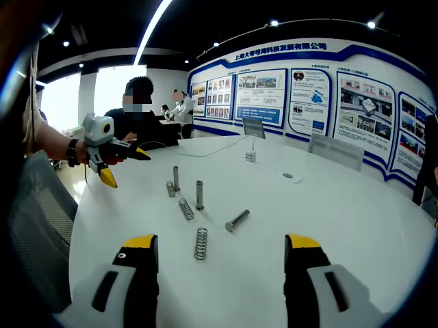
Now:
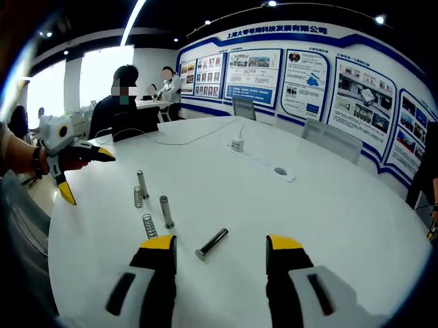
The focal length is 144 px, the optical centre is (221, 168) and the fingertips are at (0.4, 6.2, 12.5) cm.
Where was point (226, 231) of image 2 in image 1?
[247, 212]
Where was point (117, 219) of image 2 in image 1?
[152, 204]
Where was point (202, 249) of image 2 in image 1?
[231, 221]
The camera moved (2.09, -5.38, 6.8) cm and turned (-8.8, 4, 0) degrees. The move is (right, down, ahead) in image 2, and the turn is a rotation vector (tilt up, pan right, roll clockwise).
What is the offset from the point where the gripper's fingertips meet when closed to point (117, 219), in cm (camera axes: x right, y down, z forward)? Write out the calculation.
In image 1: (152, 204)
Lens distortion: too large to triangulate
Depth ≈ 18.9 cm
Right of the camera ≈ -17.9 cm
Down from the camera ≈ 8.6 cm
Offset = (right, down, depth) - fingertips = (-17.9, 8.6, 18.9) - (0.4, 6.2, 12.5) = (-18.3, 2.4, 6.4) cm
Would the fingertips close on that exact spot? no
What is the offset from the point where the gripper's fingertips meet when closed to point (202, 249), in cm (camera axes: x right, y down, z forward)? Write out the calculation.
In image 1: (231, 221)
Lens distortion: too large to triangulate
Depth ≈ 16.7 cm
Right of the camera ≈ -2.6 cm
Down from the camera ≈ 10.5 cm
Offset = (right, down, depth) - fingertips = (-2.6, 10.5, 16.7) - (0.4, 6.2, 12.5) = (-3.0, 4.3, 4.2) cm
Would the fingertips close on that exact spot? no
